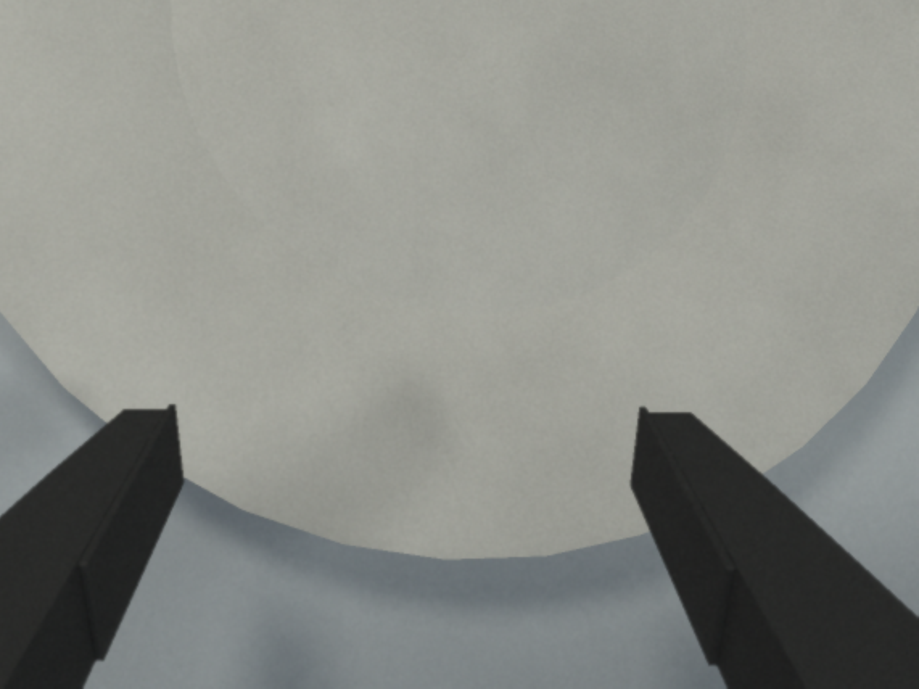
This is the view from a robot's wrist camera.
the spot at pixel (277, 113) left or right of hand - Left.
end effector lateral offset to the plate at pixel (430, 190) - Right 5 mm.
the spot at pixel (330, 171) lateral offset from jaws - Left 16 mm.
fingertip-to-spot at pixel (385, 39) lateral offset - Left 5 mm.
